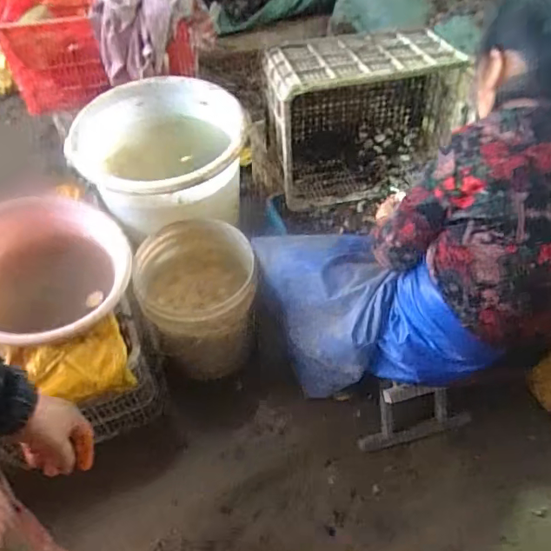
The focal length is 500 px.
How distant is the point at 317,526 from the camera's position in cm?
122.4

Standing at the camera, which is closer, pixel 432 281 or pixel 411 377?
pixel 432 281

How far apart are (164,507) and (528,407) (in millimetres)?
1010

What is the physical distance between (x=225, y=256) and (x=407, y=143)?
72.4 centimetres

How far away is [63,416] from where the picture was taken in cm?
55.9

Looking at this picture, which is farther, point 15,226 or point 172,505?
point 172,505

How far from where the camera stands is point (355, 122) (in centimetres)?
164.2

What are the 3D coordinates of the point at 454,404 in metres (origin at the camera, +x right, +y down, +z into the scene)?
(0.489, 0.353, 1.375)

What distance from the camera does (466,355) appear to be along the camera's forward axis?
0.943m

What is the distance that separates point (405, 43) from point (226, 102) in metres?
0.537

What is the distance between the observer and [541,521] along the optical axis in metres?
1.223

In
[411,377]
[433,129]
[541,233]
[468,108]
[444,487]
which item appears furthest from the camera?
[433,129]

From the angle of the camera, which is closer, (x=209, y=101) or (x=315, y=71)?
(x=315, y=71)

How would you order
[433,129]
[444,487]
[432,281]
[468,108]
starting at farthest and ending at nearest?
[433,129] → [468,108] → [444,487] → [432,281]

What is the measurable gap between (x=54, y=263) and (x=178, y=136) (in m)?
0.656

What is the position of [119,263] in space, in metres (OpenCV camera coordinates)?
(-0.357, -0.027, 1.149)

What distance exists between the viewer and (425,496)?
4.113 feet

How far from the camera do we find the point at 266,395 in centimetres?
141.1

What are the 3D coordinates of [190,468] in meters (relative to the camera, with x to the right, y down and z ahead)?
(-0.226, 0.515, 1.342)

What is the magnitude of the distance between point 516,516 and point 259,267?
34.93 inches

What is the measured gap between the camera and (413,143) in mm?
1617

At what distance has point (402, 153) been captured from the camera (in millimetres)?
1652

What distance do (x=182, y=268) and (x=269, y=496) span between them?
2.086ft
